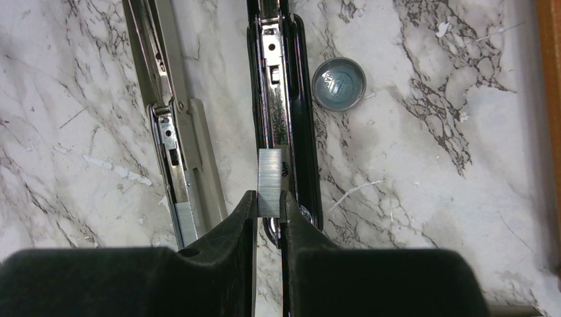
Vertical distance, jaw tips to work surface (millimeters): 54
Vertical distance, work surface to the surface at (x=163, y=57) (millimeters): 24
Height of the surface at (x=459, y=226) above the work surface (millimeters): 0
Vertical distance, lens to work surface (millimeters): 196
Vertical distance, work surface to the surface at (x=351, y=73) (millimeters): 15
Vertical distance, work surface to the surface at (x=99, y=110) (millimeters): 0
